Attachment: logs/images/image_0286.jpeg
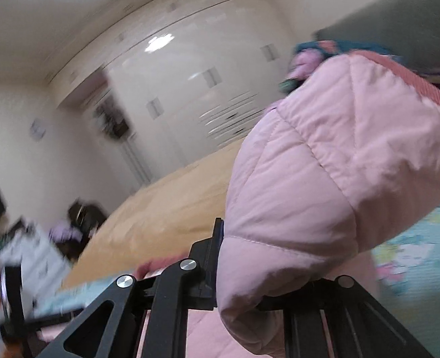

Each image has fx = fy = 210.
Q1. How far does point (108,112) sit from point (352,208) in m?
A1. 3.44

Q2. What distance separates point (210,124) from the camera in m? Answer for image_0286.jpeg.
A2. 2.45

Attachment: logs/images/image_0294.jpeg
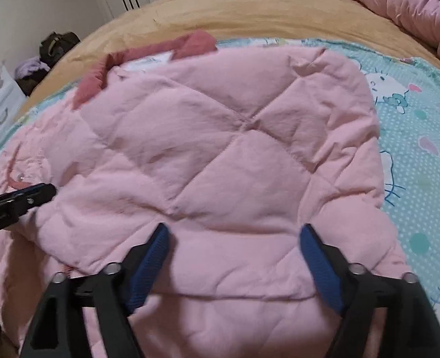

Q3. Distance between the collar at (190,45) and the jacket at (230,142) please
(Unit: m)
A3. 0.19

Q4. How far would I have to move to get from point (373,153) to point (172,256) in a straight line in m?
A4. 0.15

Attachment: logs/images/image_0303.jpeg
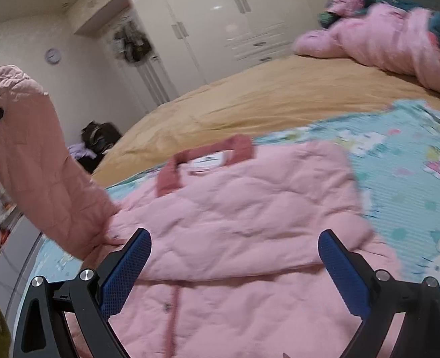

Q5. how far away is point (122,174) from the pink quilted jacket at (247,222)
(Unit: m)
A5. 0.65

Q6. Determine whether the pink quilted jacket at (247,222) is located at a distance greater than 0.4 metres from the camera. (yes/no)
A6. no

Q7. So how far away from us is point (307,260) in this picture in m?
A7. 0.19

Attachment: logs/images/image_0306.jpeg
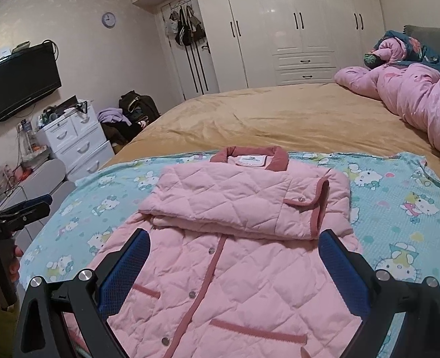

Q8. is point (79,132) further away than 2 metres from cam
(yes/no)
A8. no

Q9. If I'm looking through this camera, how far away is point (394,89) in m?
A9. 0.66

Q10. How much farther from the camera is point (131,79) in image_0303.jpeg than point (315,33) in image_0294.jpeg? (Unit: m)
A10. 2.56

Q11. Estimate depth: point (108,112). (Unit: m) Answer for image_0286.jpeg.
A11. 2.78

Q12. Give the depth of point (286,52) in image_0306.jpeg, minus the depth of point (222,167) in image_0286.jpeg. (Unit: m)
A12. 0.93

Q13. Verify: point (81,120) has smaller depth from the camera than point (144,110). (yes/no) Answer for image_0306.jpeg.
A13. yes

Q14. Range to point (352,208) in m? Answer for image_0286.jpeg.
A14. 0.06

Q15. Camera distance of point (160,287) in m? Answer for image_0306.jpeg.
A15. 0.32

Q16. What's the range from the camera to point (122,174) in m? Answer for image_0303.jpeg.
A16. 0.74

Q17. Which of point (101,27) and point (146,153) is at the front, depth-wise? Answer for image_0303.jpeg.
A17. point (146,153)

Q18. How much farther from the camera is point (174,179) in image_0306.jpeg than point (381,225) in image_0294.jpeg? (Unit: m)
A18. 0.45

